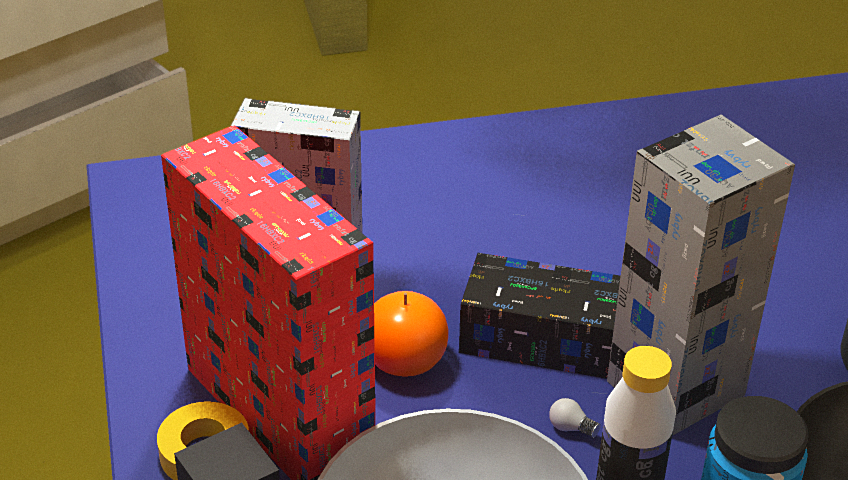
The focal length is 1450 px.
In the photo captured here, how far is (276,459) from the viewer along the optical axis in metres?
1.036

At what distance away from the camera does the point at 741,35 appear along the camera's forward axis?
2953 millimetres

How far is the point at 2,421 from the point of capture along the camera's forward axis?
6.890 feet

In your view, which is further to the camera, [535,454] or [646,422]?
[535,454]

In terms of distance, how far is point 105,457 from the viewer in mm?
2049

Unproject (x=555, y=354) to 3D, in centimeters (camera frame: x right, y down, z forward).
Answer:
(10.0, 8.7, 110.7)

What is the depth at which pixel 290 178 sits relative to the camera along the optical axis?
96.4cm

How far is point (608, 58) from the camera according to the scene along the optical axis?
2.879m

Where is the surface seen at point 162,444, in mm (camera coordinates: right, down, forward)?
(-185, 145, 1028)

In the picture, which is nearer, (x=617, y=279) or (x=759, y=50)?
(x=617, y=279)

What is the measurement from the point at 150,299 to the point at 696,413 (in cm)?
44.3

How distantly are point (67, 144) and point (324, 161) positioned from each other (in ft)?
3.995

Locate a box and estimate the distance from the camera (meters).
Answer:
(539, 315), 1.088 meters

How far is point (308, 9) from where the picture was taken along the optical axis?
2.975 m

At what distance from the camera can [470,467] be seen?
101.5 centimetres

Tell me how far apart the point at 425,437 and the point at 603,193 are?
36.7 centimetres

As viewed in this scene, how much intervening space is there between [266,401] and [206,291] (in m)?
0.088

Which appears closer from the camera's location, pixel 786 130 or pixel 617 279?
pixel 617 279
